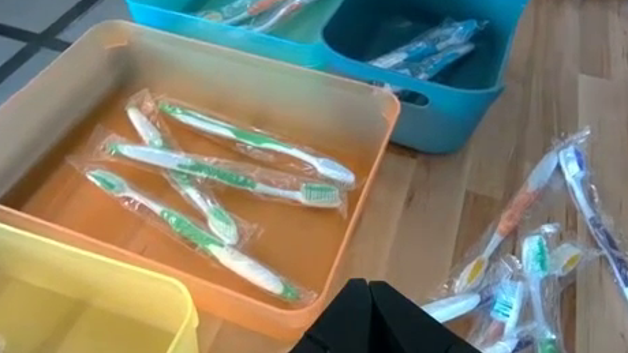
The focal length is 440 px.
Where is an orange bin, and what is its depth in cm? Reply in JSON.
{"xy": [6, 172], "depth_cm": 31.2}
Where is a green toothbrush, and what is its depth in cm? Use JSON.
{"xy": [316, 194], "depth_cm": 33.0}
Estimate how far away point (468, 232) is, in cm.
33.1
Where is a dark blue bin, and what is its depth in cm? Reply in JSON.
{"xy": [388, 10], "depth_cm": 45.6}
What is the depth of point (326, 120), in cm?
35.9
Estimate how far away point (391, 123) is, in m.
0.315
